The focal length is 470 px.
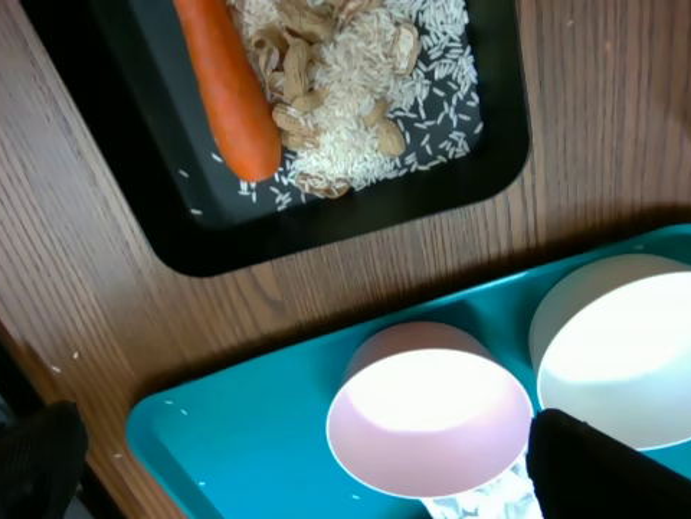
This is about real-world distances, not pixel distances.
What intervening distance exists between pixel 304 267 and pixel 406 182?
0.262 feet

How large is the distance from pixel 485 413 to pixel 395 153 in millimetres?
181

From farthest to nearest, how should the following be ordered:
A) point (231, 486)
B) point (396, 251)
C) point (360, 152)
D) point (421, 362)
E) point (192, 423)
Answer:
point (231, 486), point (192, 423), point (421, 362), point (396, 251), point (360, 152)

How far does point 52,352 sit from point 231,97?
0.231m

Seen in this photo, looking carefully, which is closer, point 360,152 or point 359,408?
point 360,152

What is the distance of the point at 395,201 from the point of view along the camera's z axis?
245 millimetres

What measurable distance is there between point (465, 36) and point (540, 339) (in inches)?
6.65

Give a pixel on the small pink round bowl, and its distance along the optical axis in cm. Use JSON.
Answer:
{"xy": [429, 418], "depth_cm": 32.9}

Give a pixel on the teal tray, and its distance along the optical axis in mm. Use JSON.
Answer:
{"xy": [220, 447], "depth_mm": 350}

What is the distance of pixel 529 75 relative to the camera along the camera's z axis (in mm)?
236

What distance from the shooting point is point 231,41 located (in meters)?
0.207

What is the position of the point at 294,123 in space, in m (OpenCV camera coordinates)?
(-0.025, -0.066, 0.224)

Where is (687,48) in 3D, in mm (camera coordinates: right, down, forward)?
(160, -99, 232)

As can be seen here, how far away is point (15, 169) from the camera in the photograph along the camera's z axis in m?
0.251

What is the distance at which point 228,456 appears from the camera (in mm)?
354

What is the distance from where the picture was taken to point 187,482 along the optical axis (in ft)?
1.192

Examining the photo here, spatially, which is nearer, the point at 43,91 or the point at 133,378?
the point at 43,91

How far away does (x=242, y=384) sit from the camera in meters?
0.322

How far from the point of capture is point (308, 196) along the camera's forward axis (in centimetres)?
25.9
